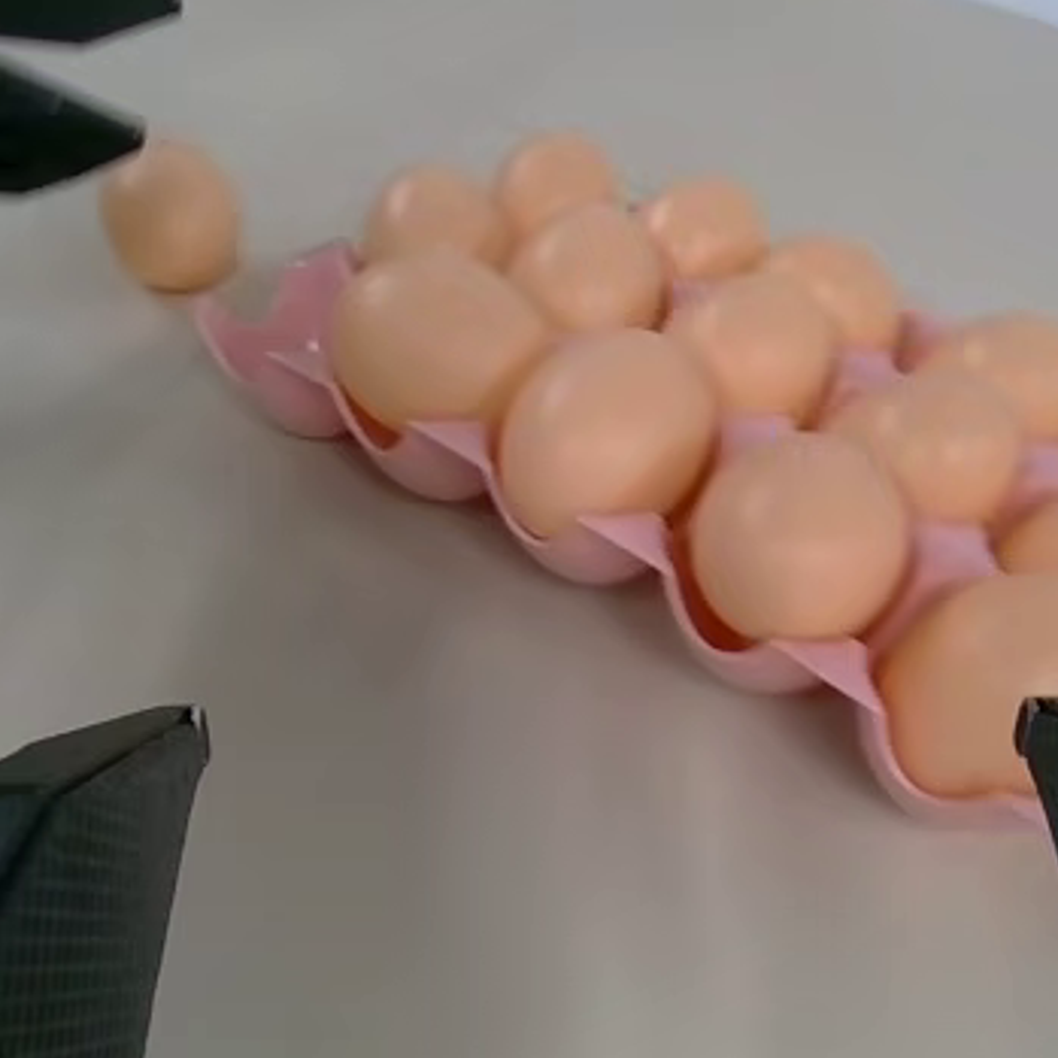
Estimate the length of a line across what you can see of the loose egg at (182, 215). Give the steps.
Physical size: about 3.5 cm
Edge pixels: (119, 261), (227, 183)
Size in pixels = sqrt((227 - 119)^2 + (261 - 183)^2) = 133 px
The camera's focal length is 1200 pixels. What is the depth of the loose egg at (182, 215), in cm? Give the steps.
Depth = focal length * physical size / size in pixels = 1200 * 3.5 / 133 = 31.6 cm
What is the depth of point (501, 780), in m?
0.233
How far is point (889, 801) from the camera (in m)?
0.240
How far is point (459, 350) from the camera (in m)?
0.252
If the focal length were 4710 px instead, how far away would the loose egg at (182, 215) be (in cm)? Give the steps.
Depth = focal length * physical size / size in pixels = 4710 * 3.5 / 133 = 123.9 cm
